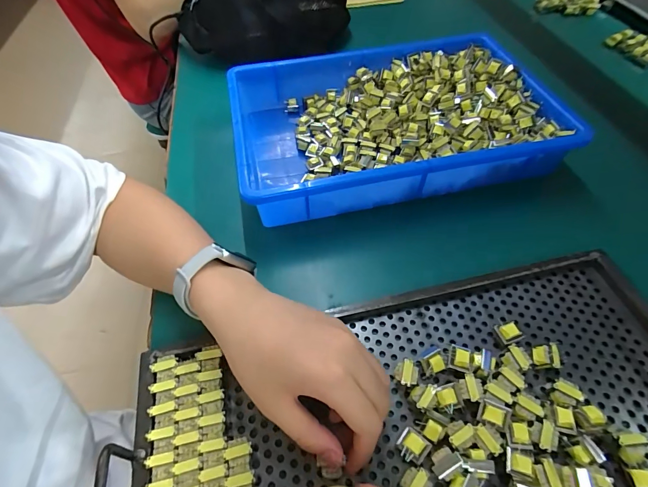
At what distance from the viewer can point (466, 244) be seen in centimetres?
42.8

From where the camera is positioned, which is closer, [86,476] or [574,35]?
[86,476]

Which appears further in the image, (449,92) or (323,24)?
(323,24)

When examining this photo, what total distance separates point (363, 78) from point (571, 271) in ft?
1.11

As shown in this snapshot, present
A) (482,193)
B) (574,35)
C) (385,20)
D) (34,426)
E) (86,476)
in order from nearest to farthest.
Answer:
(34,426) < (86,476) < (482,193) < (574,35) < (385,20)

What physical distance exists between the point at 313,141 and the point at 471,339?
0.29 metres

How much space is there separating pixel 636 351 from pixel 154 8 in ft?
2.85

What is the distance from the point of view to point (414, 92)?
46.0 centimetres

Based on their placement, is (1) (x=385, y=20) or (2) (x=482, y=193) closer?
(2) (x=482, y=193)

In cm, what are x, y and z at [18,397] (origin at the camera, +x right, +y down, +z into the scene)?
(-23.4, 11.8, 26.9)

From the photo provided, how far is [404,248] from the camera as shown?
42.0cm

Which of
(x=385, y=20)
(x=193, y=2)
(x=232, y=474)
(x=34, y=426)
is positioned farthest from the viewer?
(x=385, y=20)

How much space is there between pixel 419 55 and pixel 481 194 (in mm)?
212

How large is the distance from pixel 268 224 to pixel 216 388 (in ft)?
0.55

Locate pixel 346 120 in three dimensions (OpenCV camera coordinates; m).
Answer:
(0.029, -0.161, 0.461)

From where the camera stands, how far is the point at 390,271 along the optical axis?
42.8 cm

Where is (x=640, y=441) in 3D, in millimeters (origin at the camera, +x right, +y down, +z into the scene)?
(212, 133, 236)

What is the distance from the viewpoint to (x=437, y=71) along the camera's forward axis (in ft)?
1.47

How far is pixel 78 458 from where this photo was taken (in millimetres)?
314

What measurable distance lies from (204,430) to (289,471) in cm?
6.7

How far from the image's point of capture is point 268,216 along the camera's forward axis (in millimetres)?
356

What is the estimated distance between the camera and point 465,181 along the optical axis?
1.256 ft

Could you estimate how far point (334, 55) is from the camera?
1.540ft
